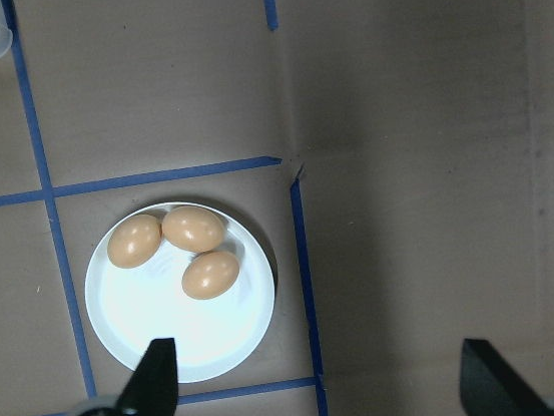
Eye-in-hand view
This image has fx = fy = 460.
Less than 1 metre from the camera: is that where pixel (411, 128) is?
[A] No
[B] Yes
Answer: B
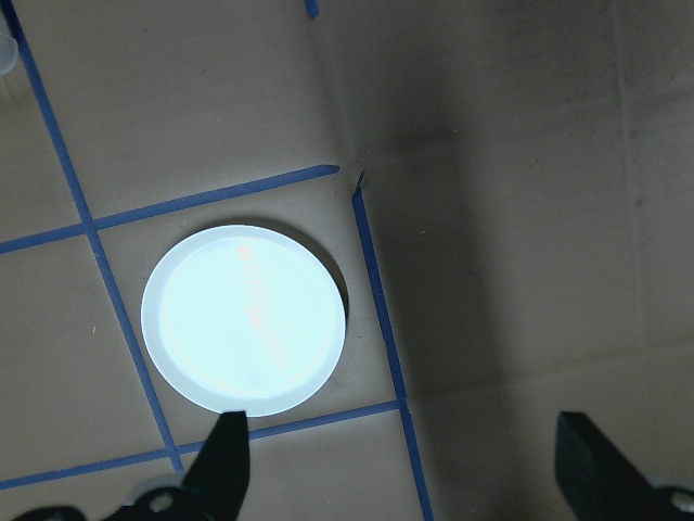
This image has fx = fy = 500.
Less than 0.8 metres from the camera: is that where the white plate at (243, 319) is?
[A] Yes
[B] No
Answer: A
